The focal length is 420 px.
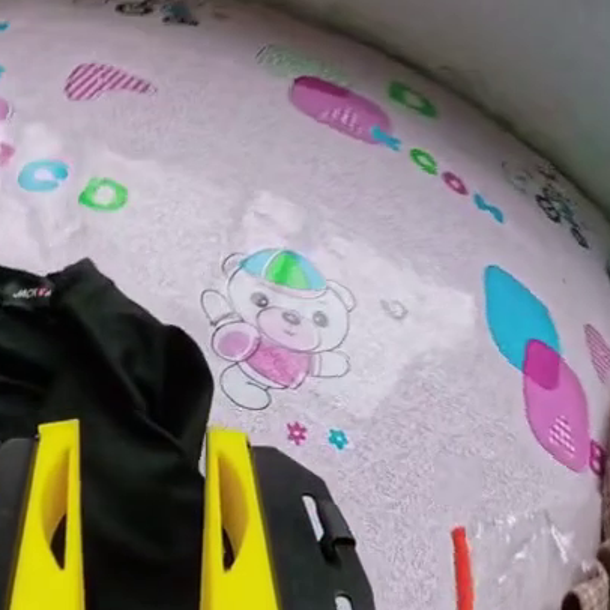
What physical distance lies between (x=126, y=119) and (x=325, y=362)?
0.313 meters

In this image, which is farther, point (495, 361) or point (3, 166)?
point (495, 361)

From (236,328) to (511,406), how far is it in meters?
0.290

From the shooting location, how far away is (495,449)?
0.375m

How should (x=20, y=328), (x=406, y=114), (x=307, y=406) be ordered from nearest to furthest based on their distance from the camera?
(x=20, y=328), (x=307, y=406), (x=406, y=114)

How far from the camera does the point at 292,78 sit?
1.868 ft

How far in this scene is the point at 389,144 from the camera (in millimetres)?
562

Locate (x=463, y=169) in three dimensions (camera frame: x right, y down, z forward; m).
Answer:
(0.238, -0.201, 0.623)

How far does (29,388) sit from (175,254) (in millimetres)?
156

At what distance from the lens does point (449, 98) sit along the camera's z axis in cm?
78.1

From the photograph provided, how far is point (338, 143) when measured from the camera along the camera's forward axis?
1.678 ft

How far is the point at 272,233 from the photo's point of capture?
1.257 feet

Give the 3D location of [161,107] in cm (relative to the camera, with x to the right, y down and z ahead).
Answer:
(-13.7, -22.2, 43.3)

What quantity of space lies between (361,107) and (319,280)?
1.126 feet

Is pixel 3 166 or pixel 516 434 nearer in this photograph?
pixel 3 166

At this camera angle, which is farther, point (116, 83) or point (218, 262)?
point (116, 83)

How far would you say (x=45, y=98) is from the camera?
38.7cm

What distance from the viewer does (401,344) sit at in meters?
0.379

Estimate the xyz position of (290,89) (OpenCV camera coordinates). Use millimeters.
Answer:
(0, -283, 549)

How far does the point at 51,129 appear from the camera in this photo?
0.361 meters

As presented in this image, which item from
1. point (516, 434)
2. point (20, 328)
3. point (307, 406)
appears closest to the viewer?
point (20, 328)

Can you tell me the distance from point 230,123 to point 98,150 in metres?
0.151

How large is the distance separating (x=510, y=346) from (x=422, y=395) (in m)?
0.161
